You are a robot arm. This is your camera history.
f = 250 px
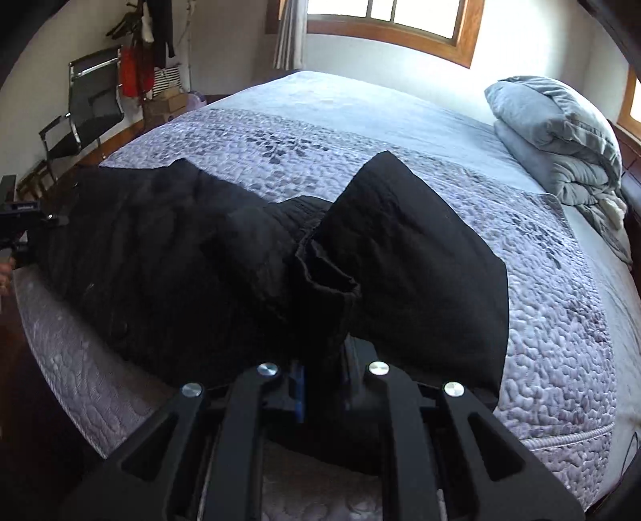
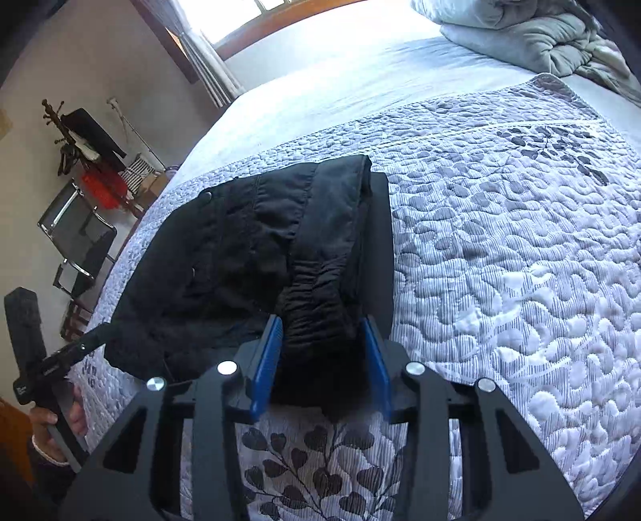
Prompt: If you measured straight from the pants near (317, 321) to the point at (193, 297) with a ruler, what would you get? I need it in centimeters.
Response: About 11.8cm, straight-line.

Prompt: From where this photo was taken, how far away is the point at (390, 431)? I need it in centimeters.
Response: Close to 12.5cm.

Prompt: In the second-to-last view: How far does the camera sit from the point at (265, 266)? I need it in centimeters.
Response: 12.3cm from the camera.

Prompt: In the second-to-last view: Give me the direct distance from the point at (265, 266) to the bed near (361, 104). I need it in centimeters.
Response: roughly 103.7cm

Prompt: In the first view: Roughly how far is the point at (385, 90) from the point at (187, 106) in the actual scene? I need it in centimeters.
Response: They're about 208.2cm apart.

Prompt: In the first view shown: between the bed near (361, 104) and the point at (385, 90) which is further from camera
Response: The point at (385, 90), I'd say.

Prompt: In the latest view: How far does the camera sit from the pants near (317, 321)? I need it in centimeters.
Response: Somewhere near 12.1cm.

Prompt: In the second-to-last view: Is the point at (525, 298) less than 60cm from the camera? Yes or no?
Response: yes

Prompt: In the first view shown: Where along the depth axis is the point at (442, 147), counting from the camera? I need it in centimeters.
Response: The point at (442, 147) sits about 70.8cm away.

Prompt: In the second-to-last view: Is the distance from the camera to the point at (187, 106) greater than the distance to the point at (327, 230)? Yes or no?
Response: yes

